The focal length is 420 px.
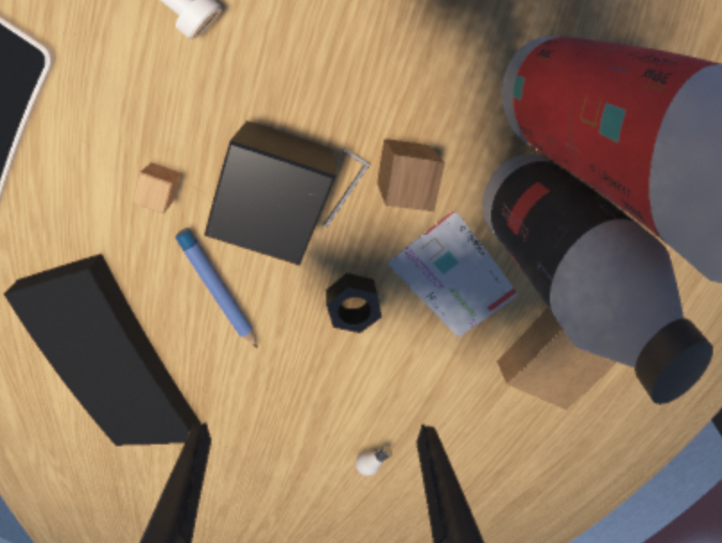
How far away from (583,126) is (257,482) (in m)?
0.420

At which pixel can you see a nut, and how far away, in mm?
(353, 314), 274 mm

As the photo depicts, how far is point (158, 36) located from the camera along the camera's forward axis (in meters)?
0.178

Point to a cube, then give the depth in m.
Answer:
[271, 192], 0.181 m

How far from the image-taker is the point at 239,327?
0.266 metres

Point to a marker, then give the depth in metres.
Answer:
(215, 284), 0.249 metres

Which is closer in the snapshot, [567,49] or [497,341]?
[567,49]

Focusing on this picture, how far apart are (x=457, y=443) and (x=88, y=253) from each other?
1.172 ft

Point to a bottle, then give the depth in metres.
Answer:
(597,273), 0.144 metres

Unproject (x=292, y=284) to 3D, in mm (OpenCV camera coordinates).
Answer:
(-44, 8, 265)

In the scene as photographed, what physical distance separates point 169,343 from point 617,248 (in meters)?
0.286

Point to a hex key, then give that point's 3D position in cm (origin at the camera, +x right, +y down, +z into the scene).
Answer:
(353,183), at (-0.4, -4.9, 23.1)

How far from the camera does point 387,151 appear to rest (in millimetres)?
209

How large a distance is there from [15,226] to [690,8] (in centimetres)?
49.0

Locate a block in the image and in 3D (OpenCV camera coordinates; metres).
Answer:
(409, 174), at (0.024, -0.047, 0.198)

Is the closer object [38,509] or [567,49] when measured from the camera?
[567,49]

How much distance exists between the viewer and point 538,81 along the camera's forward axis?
0.566ft

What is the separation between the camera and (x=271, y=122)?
21.1 cm

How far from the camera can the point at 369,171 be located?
23.1 centimetres

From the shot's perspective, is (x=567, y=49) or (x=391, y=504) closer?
(x=567, y=49)

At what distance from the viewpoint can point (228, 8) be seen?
0.176 meters

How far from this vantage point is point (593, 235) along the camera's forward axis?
0.152m

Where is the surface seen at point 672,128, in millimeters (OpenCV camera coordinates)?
(94, -42, 96)
